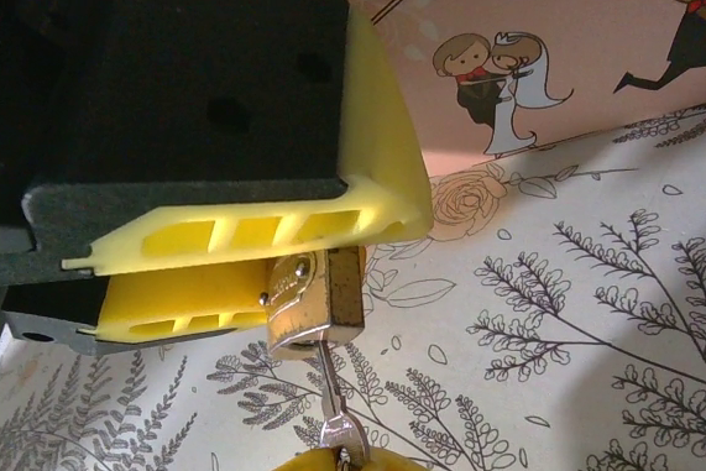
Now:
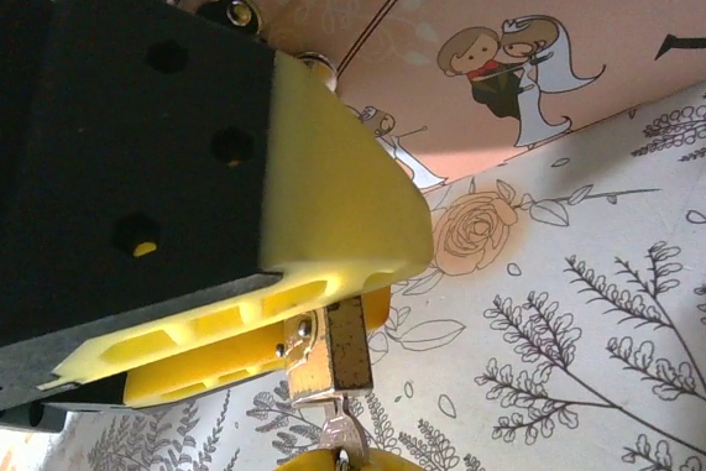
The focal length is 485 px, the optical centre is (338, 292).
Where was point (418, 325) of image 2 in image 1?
[406, 285]
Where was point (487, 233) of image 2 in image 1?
[477, 204]
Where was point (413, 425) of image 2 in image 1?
[401, 374]
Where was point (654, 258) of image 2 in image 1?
[636, 222]
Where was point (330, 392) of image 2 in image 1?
moved
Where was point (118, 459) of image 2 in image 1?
[35, 436]
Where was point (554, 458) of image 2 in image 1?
[547, 391]
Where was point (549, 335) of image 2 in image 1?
[540, 288]
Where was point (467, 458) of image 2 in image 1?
[459, 398]
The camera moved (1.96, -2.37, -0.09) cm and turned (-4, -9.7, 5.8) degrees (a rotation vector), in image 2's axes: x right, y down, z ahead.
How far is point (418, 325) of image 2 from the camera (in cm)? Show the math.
In image 1: (406, 285)
Lens distortion: small
Corrected for the turn = (406, 285) rotated by (4, 9.7, -5.8) degrees = (490, 239)
Parallax in y = 239 − 325 = -86 px
Pixels from centre = 239 − 292 = -53 px
Depth = (focal length × move down − pixels from centre × move ahead) ÷ parallax = (485 × (-2.37) − (-53) × (-0.09)) ÷ (-86) = (-1149.45 − 4.77) ÷ (-86) = -1154.22 ÷ (-86) = 13.4 cm
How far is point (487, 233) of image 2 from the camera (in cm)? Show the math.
In image 1: (477, 204)
Lens distortion: small
Corrected for the turn = (477, 204) rotated by (4, 9.7, -5.8) degrees = (562, 142)
Parallax in y = 142 − 233 = -91 px
Pixels from centre = 142 − 292 = -150 px
Depth = (focal length × move down − pixels from centre × move ahead) ÷ parallax = (485 × (-2.37) − (-150) × (-0.09)) ÷ (-91) = (-1149.45 − 13.5) ÷ (-91) = -1162.95 ÷ (-91) = 12.8 cm
